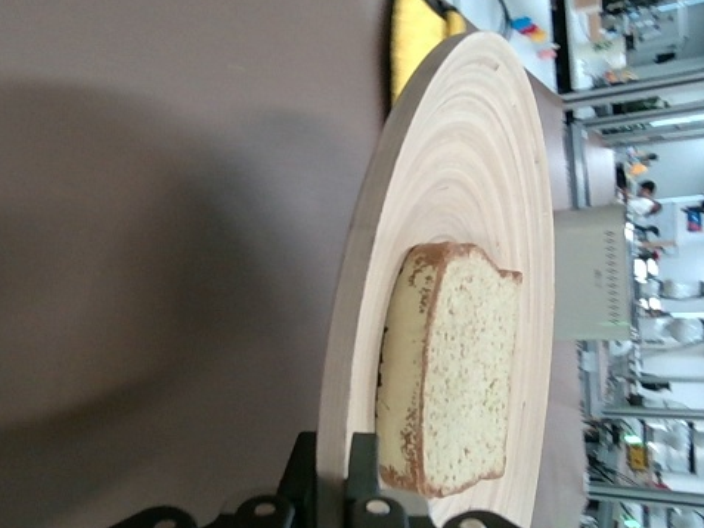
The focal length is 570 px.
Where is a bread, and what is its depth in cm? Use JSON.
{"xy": [462, 369], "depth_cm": 23.7}
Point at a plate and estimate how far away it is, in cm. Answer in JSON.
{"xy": [462, 133], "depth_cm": 24.6}
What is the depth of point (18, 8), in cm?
20.7
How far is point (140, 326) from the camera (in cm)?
25.0
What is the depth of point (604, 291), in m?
1.015
